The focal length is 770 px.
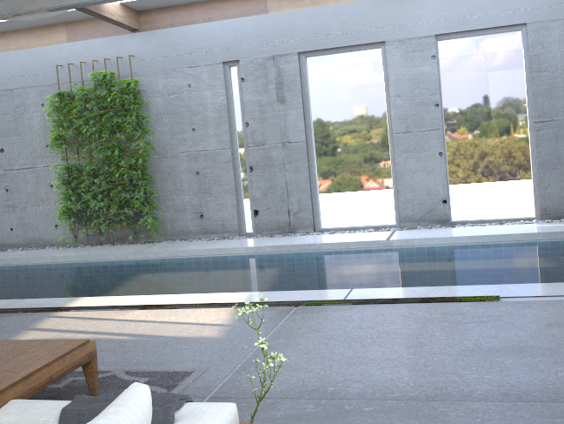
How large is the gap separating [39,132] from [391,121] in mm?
5340

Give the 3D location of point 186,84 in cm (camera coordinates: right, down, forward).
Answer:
(-137, -182, 1093)

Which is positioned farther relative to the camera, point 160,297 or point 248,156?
point 248,156

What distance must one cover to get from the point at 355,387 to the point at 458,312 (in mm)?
1706

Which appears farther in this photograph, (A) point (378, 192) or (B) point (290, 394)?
(A) point (378, 192)

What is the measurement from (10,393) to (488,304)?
3663 millimetres

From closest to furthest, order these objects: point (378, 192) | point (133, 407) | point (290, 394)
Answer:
point (133, 407) < point (290, 394) < point (378, 192)

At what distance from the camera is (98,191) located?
36.9 ft

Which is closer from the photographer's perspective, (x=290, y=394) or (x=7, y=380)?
(x=7, y=380)

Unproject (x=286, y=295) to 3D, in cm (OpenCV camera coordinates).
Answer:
(4, 74, 691)

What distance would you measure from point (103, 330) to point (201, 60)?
558 cm

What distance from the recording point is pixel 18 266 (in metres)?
10.5

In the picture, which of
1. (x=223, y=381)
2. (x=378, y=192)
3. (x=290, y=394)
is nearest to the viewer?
(x=290, y=394)

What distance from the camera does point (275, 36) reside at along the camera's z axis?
10508 millimetres

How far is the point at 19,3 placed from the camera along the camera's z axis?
265 inches

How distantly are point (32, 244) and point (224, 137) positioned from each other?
142 inches

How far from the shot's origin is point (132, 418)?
7.86 feet

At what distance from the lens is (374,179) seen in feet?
34.4

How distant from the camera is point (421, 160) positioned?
10.2 meters

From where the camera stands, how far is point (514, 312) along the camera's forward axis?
5.68 m

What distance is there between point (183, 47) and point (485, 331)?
275 inches

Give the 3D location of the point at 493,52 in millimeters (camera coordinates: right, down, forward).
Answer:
(2690, -2031, 9903)

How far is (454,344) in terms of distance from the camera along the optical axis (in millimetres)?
5015
